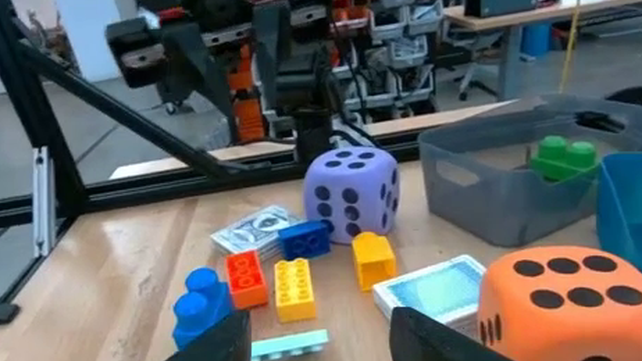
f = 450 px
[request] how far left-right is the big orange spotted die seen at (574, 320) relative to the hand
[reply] right: 6 inches
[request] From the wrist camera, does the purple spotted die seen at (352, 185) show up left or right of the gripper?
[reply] right
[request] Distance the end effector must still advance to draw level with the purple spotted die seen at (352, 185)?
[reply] 13 inches
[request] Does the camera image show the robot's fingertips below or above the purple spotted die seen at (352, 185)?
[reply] below
